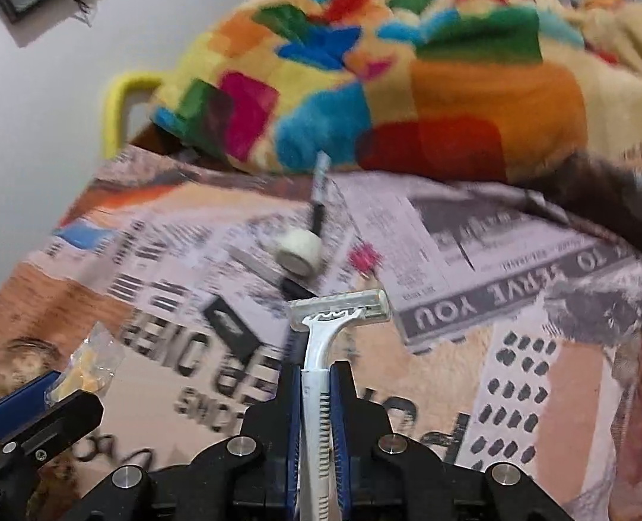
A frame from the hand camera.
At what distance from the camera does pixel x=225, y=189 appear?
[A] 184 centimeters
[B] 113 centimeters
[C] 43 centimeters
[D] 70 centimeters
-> C
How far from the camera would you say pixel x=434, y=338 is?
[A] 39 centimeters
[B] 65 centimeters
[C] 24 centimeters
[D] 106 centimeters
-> C
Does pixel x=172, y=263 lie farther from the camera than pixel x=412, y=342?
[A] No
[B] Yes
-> B
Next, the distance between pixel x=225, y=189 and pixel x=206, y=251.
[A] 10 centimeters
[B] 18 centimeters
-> A
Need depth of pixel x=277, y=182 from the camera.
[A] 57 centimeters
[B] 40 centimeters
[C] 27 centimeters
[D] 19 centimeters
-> B
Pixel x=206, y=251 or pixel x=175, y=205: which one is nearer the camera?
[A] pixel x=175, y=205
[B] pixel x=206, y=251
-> B
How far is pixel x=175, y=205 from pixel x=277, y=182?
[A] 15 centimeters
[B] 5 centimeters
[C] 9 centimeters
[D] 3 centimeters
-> A
